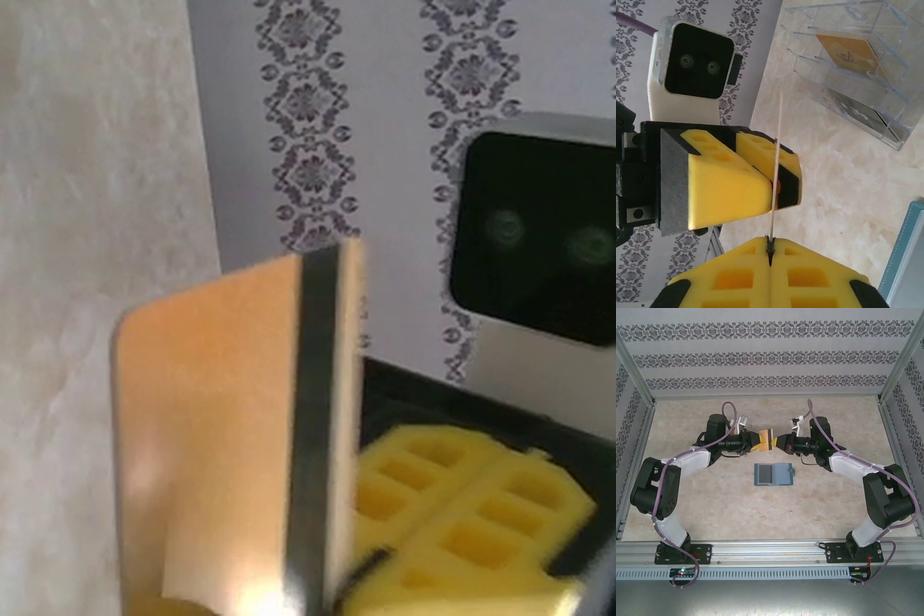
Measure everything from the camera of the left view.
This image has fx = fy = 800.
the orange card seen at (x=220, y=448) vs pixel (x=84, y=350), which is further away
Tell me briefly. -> Pixel (x=84, y=350) is further away.
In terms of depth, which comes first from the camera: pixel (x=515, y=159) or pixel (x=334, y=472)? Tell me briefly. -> Should be pixel (x=334, y=472).
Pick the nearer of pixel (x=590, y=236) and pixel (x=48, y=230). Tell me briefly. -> Pixel (x=590, y=236) sits closer.
